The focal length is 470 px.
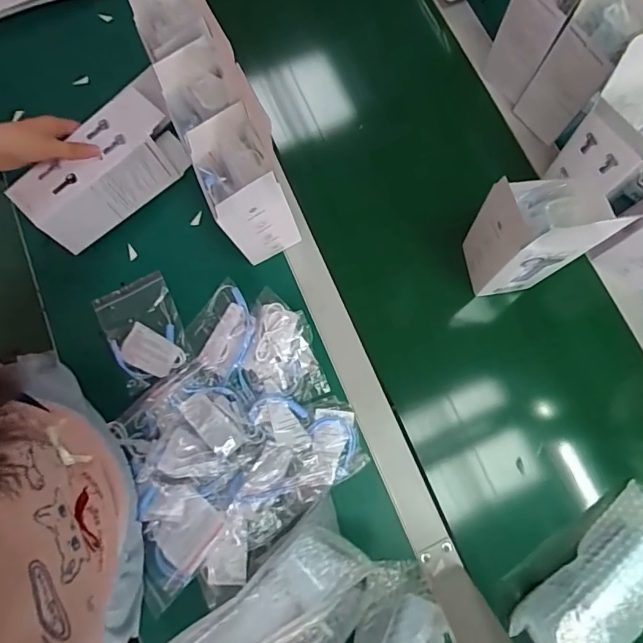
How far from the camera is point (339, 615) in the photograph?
492 mm

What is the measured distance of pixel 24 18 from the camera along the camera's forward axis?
676 mm

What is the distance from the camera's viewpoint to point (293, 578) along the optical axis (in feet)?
1.555

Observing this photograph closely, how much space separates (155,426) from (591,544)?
0.487 metres

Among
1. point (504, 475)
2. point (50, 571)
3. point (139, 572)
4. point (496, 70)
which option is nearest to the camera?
point (50, 571)

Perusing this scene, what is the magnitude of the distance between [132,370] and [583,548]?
0.535 meters

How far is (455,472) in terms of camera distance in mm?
1309

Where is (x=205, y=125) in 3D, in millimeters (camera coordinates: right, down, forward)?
(-104, -179, 426)

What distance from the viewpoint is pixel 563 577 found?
0.482 meters

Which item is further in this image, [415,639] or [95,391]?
[95,391]

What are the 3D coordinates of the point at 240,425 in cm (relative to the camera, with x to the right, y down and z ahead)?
(-8.9, 11.4, 55.0)

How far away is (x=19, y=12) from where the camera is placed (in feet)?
2.204

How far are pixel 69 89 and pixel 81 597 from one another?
77.6 centimetres

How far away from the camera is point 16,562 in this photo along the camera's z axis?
0.775ft

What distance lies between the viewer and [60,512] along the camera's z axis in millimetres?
282

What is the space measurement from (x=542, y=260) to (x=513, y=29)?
29.8 cm

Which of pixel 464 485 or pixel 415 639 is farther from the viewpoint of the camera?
pixel 464 485

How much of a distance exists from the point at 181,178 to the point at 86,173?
10.8 centimetres

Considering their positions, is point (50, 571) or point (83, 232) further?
point (83, 232)

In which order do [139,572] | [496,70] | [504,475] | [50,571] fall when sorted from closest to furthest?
[50,571] → [139,572] → [496,70] → [504,475]

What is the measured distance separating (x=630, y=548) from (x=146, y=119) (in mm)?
699

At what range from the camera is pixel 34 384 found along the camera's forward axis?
1.717 ft

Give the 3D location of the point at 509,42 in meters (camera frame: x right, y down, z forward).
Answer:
(0.231, -0.343, 0.535)
